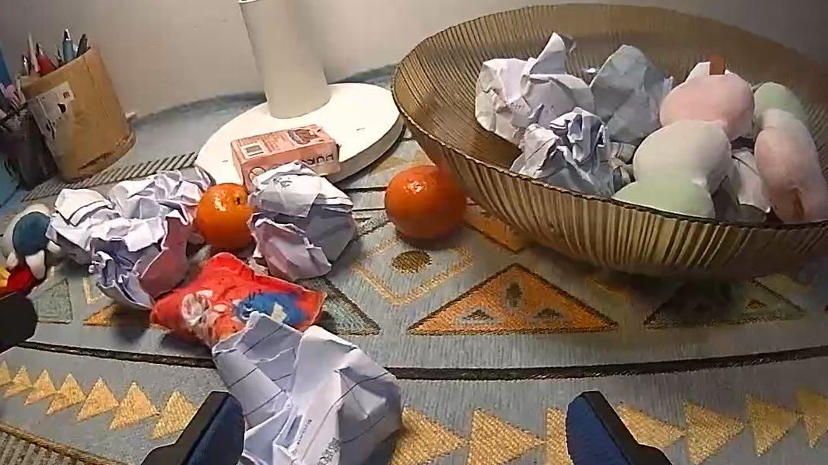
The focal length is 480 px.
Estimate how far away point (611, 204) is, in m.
0.126
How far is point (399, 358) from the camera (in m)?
0.192
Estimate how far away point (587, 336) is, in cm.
18.2
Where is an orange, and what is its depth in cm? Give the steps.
Position in the image: (424, 201)
Opposite edges: (424, 165), (424, 239)
Apparent size = 239 - 165 = 74 px
Physical size ≈ 3.7 cm
Distance = focal length · physical size / apparent size = 480 · 3.7 / 74 = 24.0 cm
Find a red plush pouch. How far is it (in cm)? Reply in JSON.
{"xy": [212, 306], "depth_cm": 19.4}
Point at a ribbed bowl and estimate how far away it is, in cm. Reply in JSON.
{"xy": [433, 89], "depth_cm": 26.3}
